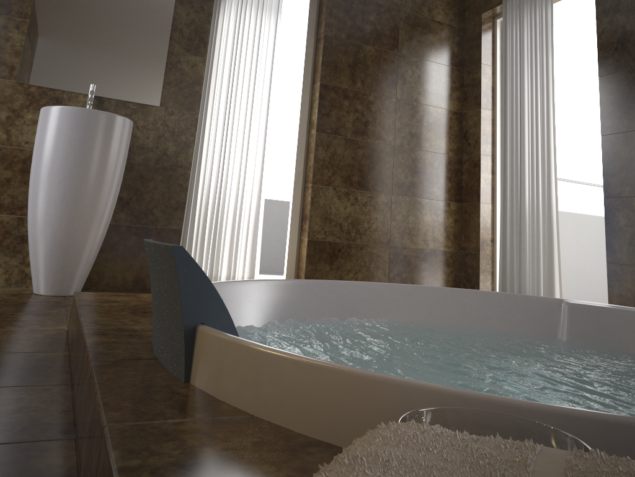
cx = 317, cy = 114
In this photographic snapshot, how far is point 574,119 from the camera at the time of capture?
4.03 m

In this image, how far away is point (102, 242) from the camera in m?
2.98

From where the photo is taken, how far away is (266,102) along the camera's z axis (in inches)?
138

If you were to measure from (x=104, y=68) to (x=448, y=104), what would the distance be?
2.52 m

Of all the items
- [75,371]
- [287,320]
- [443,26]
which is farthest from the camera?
[443,26]

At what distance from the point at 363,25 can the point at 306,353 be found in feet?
9.82

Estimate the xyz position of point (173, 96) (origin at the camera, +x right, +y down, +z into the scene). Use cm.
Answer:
(-88, -11, 329)

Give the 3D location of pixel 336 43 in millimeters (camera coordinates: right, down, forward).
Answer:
(136, -517, 3861)

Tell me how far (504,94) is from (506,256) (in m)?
1.12

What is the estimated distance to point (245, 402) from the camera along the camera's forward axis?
0.73 metres

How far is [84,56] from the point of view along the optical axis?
3099mm

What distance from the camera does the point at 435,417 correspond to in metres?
0.55

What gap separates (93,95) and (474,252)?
9.15 ft

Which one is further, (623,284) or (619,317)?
(623,284)

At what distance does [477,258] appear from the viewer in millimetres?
3851

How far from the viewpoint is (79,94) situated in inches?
120

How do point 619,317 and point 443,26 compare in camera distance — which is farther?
point 443,26

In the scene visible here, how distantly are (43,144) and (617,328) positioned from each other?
101 inches

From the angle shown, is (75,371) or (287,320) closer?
(75,371)

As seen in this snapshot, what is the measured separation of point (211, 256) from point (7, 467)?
7.92 ft

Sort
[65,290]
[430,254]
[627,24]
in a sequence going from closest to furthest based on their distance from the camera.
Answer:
[65,290], [627,24], [430,254]

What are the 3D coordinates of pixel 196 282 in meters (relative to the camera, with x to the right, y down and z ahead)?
(-0.20, 0.27, 0.88)

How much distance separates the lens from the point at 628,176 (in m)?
2.92
